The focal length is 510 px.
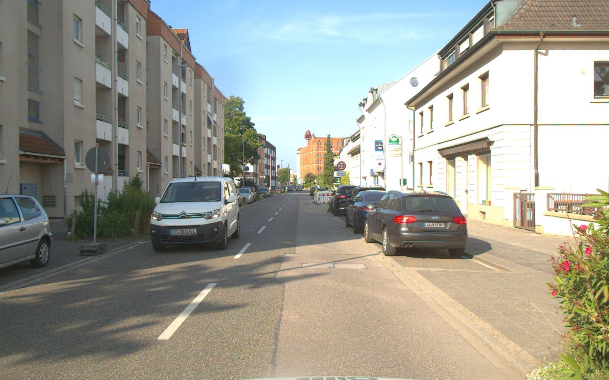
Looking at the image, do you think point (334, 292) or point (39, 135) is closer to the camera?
point (334, 292)

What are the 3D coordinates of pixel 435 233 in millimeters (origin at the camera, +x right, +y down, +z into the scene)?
(2634, 935, 10673)

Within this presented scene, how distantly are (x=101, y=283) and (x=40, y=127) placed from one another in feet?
54.9

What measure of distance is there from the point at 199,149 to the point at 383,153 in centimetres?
2008

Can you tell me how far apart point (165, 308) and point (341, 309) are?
220cm

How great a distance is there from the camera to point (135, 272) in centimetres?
950

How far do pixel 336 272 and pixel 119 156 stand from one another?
22780mm

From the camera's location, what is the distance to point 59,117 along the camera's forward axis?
73.9ft

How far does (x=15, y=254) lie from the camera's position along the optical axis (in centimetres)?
897

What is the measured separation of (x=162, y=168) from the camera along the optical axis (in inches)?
1521

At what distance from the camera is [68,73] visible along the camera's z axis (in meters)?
23.0

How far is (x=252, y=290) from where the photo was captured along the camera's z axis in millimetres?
7599

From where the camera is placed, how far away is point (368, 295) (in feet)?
23.6

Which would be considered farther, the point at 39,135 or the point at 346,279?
the point at 39,135

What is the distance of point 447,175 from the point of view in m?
27.9

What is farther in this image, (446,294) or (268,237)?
(268,237)

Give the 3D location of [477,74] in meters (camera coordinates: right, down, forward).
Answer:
(7.39, -4.71, 22.58)

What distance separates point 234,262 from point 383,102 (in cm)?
3762

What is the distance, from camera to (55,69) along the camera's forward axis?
73.9ft

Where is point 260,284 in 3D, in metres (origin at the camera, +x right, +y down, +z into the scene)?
(-0.77, 1.47, 8.10)

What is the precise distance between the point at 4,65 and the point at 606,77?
23.3 metres

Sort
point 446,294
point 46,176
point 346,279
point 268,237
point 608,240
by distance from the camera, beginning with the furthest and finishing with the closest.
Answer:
point 46,176 → point 268,237 → point 346,279 → point 446,294 → point 608,240

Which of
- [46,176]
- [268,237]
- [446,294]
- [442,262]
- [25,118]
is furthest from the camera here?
[46,176]
